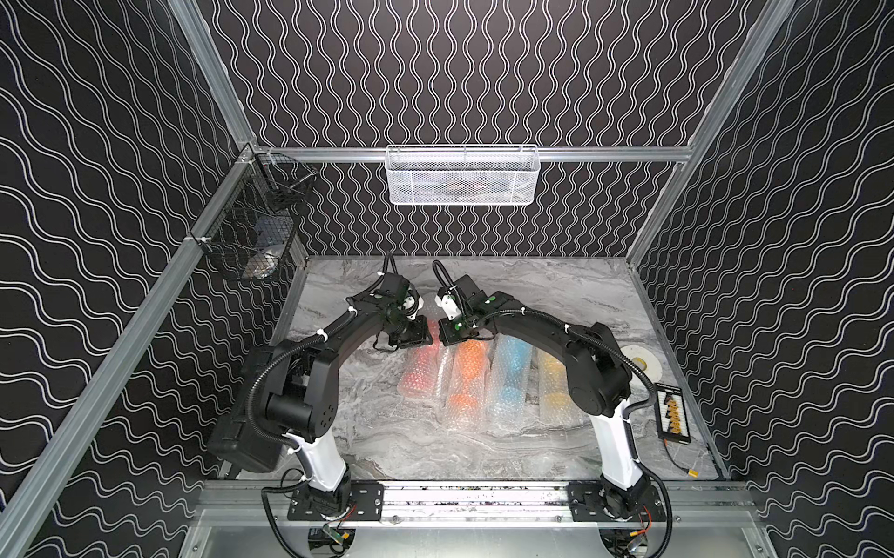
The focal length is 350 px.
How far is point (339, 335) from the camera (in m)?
0.559
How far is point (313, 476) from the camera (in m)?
0.598
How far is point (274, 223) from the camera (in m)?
0.922
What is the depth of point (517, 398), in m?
0.833
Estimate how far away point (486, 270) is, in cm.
121.1
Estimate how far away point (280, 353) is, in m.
0.498
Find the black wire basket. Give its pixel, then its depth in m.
(247, 231), 0.950 m
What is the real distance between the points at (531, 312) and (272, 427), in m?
0.464
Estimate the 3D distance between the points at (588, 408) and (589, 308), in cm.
59.6
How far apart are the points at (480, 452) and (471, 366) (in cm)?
20.4
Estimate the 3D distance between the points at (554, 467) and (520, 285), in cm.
55.9
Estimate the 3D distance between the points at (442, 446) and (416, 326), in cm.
29.7
